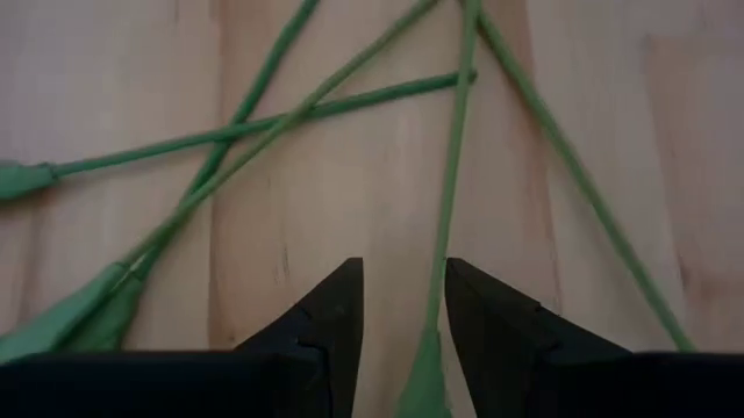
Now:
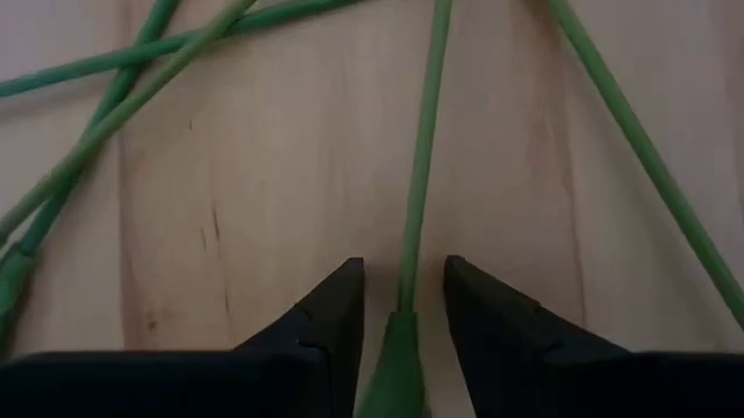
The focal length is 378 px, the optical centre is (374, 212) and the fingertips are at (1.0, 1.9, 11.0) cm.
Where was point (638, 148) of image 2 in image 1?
[598, 206]
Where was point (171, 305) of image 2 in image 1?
[246, 324]
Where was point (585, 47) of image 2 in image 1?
[554, 129]
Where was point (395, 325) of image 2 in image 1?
[424, 343]
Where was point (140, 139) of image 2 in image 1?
[228, 196]
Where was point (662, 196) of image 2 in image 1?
[617, 251]
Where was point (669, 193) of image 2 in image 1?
[623, 244]
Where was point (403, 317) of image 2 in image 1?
[430, 336]
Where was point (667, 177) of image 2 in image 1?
[620, 229]
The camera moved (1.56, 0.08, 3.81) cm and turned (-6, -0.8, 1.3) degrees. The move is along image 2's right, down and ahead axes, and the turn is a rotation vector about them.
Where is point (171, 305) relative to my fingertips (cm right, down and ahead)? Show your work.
Same point in image 1: (246, 324)
Lens distortion: small
With the camera's turn undone = (246, 324) rotated by (6, 0.8, -1.3) degrees = (257, 284)
Disparity in x = 257 - 171 = 86 px
Pixels from centre = 257 - 374 = -117 px
Depth = (focal length * move right - pixels from centre * move ahead) / disparity = (378 * 1.56 - (-117) * 3.81) / 86 = (589.68 - (-445.77)) / 86 = 1035.45 / 86 = 12.0 cm
Right of the camera = (x - centre x) * depth / focal length = (171 - 374) * 12.0 / 378 = -6.4 cm
Down from the camera = (y - centre y) * depth / focal length = (305 - 212) * 12.0 / 378 = 3.0 cm
From the fingertips = (right, down, depth) - fingertips = (-6.4, 3.0, 12.0) - (1.0, 1.9, 11.0) = (-7.4, 1.1, 1.0) cm
Is that point where the fingertips would close? no
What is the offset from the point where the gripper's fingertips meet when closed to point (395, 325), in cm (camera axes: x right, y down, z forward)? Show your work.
Same point in image 1: (424, 343)
Lens distortion: small
With the camera's turn undone = (424, 343) rotated by (6, 0.8, -1.3) degrees = (430, 299)
Disparity in x = 430 - 395 = 35 px
Pixels from centre = 430 - 374 = 56 px
Depth = (focal length * move right - pixels from centre * move ahead) / disparity = (378 * 1.56 - 56 * 3.81) / 35 = (589.68 - 213.36) / 35 = 376.32 / 35 = 10.8 cm
Right of the camera = (x - centre x) * depth / focal length = (395 - 374) * 10.8 / 378 = 0.6 cm
Down from the camera = (y - centre y) * depth / focal length = (325 - 212) * 10.8 / 378 = 3.2 cm
From the fingertips = (right, down, depth) - fingertips = (0.6, 3.2, 10.8) - (1.0, 1.9, 11.0) = (-0.4, 1.3, -0.2) cm
Is that point where the fingertips would close? maybe
